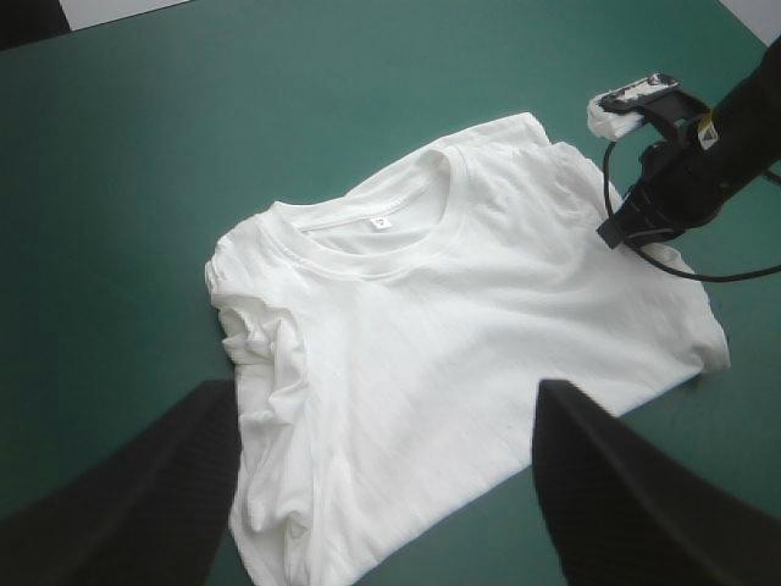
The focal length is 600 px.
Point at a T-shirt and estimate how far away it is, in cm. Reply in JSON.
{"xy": [399, 311], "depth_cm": 49.3}
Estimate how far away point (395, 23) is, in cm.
66.1
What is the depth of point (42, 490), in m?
0.408
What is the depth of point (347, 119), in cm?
59.1
